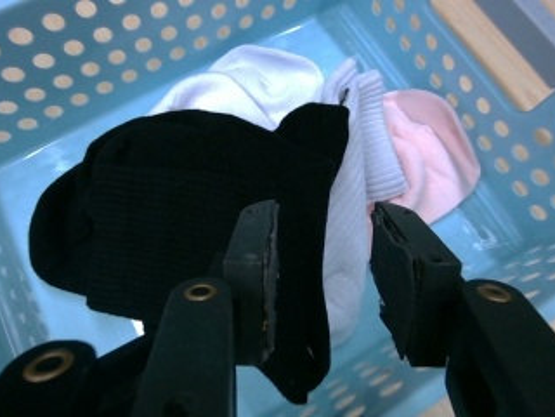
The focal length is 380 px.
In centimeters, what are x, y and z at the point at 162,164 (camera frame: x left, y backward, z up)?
(5.2, -17.3, 2.0)

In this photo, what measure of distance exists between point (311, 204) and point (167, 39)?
13.3 centimetres

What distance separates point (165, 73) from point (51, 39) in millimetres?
63

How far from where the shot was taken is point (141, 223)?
172mm

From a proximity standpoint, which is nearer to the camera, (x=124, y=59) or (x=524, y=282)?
(x=524, y=282)

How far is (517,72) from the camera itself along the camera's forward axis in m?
0.162

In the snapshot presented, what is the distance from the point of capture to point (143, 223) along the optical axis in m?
0.172

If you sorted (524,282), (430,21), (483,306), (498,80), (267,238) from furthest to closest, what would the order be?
(430,21) → (498,80) → (524,282) → (267,238) → (483,306)

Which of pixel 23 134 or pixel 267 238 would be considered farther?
pixel 23 134

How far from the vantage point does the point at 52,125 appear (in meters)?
0.217

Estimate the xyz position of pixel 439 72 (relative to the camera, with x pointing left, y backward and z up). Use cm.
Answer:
(-8.9, -20.3, 7.5)

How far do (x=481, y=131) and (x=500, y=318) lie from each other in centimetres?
16.4

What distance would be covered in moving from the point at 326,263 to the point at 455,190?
0.091 metres

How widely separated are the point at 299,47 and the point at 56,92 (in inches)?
5.59

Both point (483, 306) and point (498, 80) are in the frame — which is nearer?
point (483, 306)

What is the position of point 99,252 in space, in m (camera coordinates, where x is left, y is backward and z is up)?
(0.083, -0.179, -0.021)

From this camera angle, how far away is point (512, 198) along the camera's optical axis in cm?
19.6

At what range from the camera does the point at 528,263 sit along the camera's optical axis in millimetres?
168

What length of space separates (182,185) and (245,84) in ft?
0.271

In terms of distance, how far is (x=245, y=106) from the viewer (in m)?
0.211

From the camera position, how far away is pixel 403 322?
0.255 ft

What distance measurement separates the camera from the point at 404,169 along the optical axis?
19.5 cm

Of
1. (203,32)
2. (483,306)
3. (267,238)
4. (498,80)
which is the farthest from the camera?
(203,32)
